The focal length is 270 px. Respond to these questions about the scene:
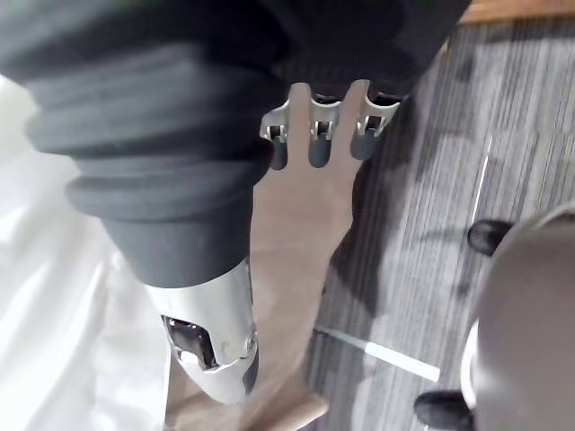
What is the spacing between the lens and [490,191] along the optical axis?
0.536m

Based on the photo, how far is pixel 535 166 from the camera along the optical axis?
50.3cm

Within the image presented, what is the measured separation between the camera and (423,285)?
2.043 feet

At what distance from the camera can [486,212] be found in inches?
21.36

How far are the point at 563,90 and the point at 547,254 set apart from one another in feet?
2.014

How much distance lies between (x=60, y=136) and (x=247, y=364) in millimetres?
79

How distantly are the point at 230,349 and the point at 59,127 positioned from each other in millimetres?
69

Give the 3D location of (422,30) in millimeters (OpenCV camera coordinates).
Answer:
(35, -48, 66)

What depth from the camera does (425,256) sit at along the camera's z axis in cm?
61.3

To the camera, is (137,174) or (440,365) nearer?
(137,174)

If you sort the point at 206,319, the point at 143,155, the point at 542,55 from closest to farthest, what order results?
the point at 143,155
the point at 206,319
the point at 542,55

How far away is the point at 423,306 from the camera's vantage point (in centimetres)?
62.8

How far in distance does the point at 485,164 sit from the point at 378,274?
1.064 feet

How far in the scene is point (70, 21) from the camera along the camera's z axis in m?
0.038

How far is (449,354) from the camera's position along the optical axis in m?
0.598

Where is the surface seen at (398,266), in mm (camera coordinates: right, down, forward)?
(280, 96, 641)

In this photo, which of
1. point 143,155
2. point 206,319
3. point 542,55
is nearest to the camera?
point 143,155

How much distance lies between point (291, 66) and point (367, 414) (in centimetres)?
82.4

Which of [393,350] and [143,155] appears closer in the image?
[143,155]

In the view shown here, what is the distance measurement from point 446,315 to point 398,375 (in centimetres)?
18.8

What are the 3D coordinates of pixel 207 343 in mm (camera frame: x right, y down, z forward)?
(-21, 34, 77)

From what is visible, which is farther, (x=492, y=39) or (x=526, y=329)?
(x=492, y=39)

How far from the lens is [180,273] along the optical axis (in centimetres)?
6.6
